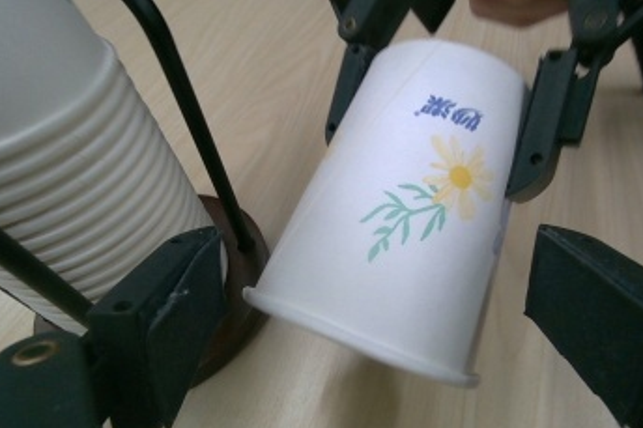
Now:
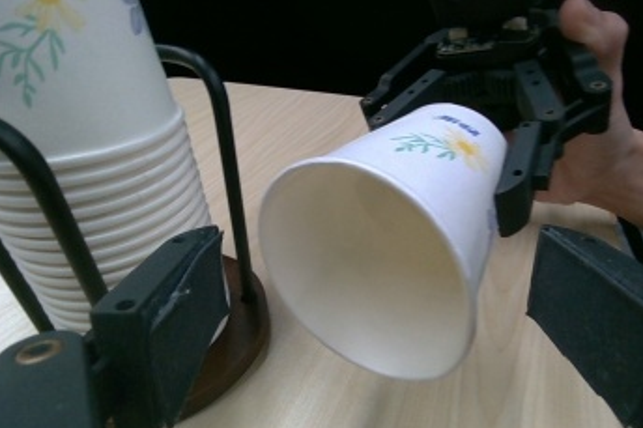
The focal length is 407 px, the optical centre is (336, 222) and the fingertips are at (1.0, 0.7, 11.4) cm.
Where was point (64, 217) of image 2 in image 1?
out of view
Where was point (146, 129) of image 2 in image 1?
[72, 95]
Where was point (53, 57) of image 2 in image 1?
out of view
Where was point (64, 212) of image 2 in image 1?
out of view
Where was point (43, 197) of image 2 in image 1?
out of view
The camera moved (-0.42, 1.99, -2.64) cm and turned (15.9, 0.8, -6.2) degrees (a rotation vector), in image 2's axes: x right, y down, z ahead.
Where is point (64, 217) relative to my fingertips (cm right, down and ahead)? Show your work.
Same point in image 1: out of view, so can't triangulate
Depth ≈ 11.2 cm
Right of the camera = (x − centre x) × depth ÷ focal length = (64 − 336) × 11.2 ÷ 407 = -7.5 cm
Down from the camera = (y − centre y) × depth ÷ focal length = (217 − 222) × 11.2 ÷ 407 = -0.1 cm
Offset = (right, down, depth) − fingertips = (-7.5, -0.1, 11.2) − (1.0, 0.7, 11.4) = (-8.5, -0.8, -0.2) cm
Between the fingers? no
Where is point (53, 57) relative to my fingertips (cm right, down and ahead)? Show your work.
Same point in image 1: out of view, so can't triangulate
Depth ≈ 10.7 cm
Right of the camera = (x − centre x) × depth ÷ focal length = (53 − 336) × 10.7 ÷ 407 = -7.4 cm
Down from the camera = (y − centre y) × depth ÷ focal length = (57 − 222) × 10.7 ÷ 407 = -4.3 cm
Offset = (right, down, depth) − fingertips = (-7.4, -4.3, 10.7) − (1.0, 0.7, 11.4) = (-8.4, -5.0, -0.7) cm
Between the fingers? no
